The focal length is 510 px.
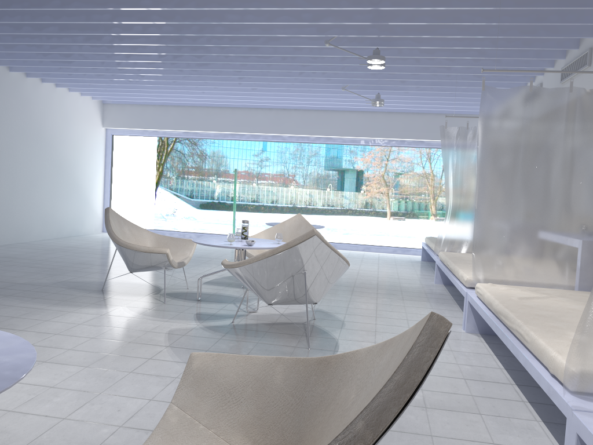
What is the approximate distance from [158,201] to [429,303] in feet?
26.2

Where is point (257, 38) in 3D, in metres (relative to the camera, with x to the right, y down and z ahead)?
(-0.40, -1.88, 5.24)

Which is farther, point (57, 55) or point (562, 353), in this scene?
point (57, 55)

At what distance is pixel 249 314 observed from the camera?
406 cm

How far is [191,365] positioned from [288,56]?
4925mm

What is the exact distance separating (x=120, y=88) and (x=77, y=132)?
56.9 inches

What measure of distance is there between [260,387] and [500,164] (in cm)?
298

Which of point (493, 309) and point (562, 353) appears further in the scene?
point (493, 309)

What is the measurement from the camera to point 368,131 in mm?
8918

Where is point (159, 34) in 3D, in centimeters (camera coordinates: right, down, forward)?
(-135, -185, 505)

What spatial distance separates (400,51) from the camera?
5352 mm

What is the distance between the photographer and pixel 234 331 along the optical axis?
3.57 m

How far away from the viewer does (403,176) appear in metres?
10.6

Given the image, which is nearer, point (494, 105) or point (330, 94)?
point (494, 105)

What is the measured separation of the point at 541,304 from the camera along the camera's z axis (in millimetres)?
3065

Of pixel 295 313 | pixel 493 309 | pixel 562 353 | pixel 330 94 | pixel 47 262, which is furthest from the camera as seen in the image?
pixel 330 94

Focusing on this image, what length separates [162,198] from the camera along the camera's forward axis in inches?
452

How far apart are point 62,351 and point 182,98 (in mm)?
6422

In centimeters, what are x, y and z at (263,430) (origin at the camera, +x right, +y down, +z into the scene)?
(-9, 57, 140)

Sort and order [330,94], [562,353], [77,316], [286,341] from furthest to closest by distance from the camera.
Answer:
1. [330,94]
2. [77,316]
3. [286,341]
4. [562,353]

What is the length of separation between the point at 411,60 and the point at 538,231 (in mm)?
2690

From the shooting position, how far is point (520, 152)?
3.82 m

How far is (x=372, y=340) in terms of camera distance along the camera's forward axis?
352 cm
